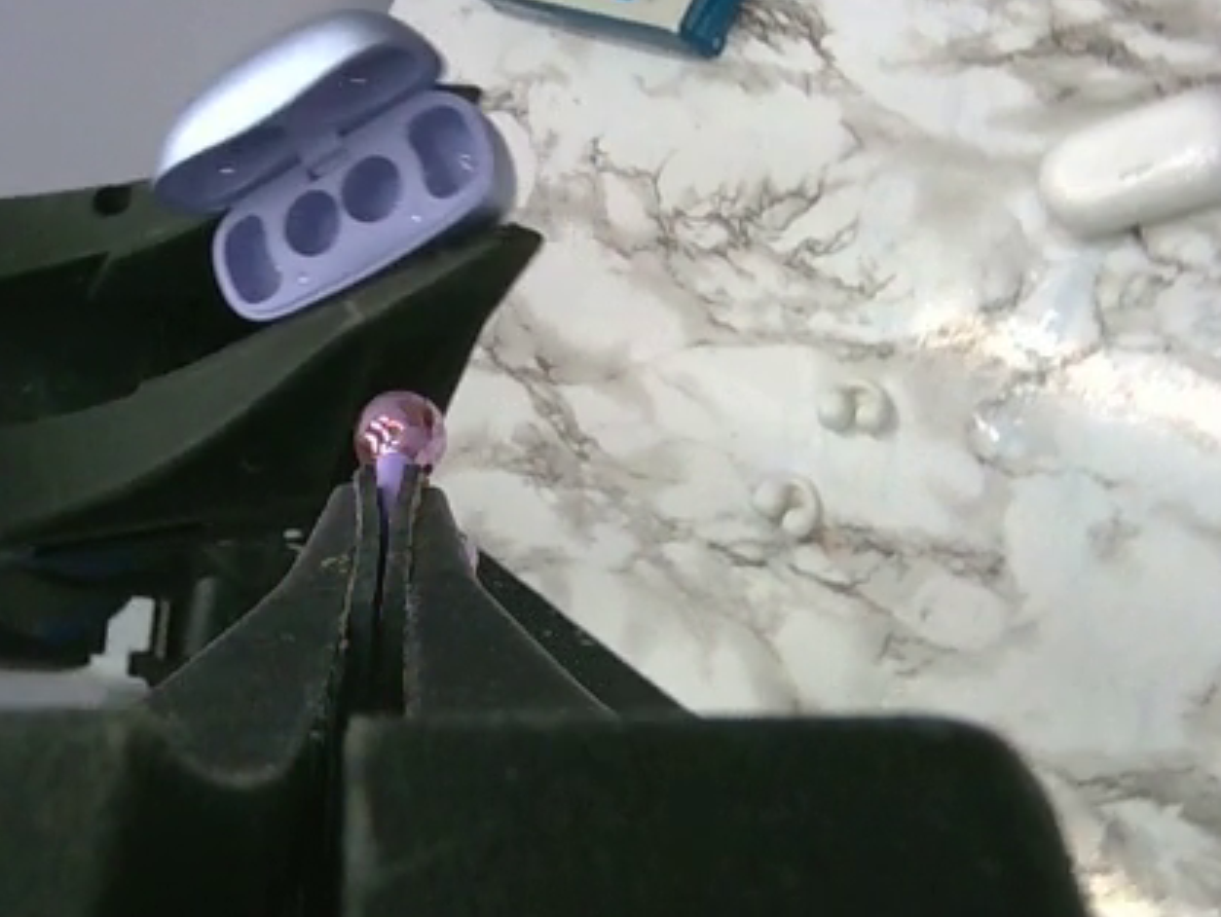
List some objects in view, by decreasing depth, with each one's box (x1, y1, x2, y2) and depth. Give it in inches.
- white earbud: [751, 476, 824, 540]; 18.6 in
- white earbud: [818, 380, 894, 435]; 18.1 in

